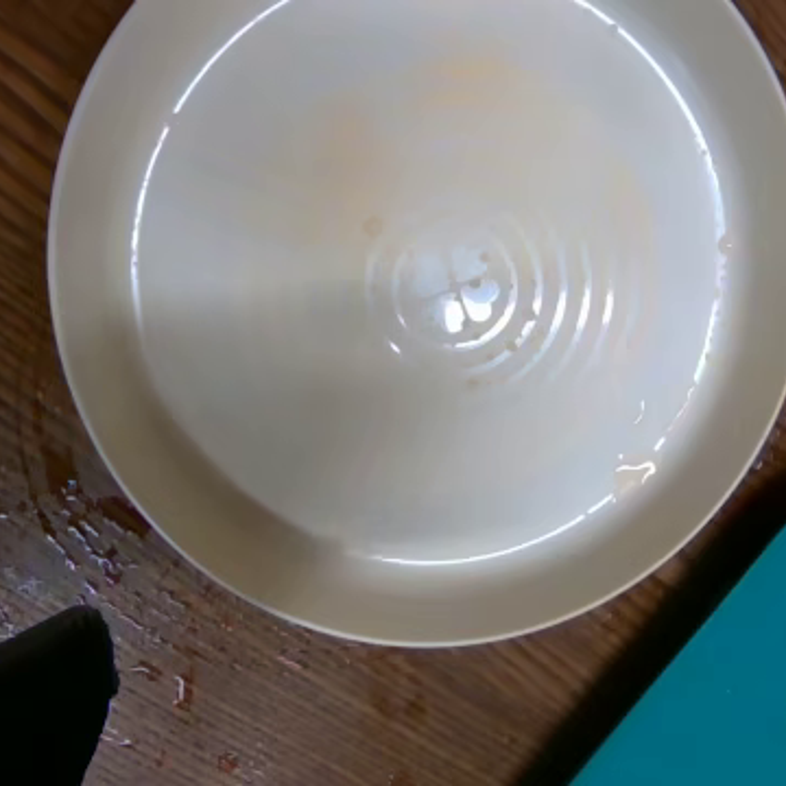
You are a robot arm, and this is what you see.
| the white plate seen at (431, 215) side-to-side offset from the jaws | left by 0.6 cm |
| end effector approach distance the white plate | 12.1 cm |
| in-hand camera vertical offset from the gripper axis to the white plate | up by 3.2 cm |
